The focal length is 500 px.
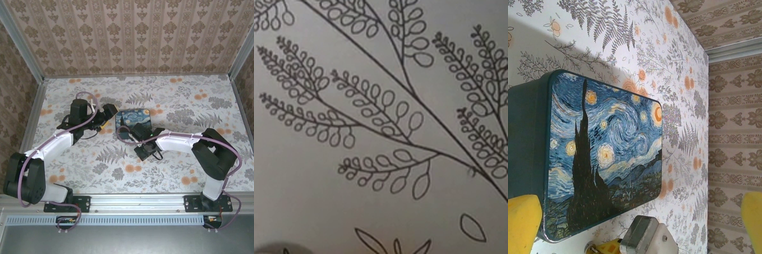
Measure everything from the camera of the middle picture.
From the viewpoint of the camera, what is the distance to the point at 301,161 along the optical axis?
0.09m

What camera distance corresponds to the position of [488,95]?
0.09m

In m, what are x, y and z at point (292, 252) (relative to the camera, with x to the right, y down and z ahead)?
(-0.016, 0.023, 0.088)

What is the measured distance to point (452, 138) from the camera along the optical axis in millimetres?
91

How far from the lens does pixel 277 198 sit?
87mm

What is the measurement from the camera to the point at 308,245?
8.8cm

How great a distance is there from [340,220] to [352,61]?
0.092ft

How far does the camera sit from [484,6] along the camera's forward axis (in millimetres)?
90

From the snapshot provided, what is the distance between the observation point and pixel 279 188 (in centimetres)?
8.6

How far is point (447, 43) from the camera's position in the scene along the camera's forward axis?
0.09 meters

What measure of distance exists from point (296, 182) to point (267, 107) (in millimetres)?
14

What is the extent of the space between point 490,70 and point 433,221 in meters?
0.03

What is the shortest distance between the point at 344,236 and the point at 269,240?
1.3cm

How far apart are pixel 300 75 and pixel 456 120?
28 millimetres

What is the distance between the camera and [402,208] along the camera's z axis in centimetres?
9.1

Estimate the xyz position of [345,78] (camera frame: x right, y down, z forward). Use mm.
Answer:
(-6, -8, 87)

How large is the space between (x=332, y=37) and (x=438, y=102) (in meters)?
0.02

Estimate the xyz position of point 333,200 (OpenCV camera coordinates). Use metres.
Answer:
(-0.008, 0.013, 0.088)
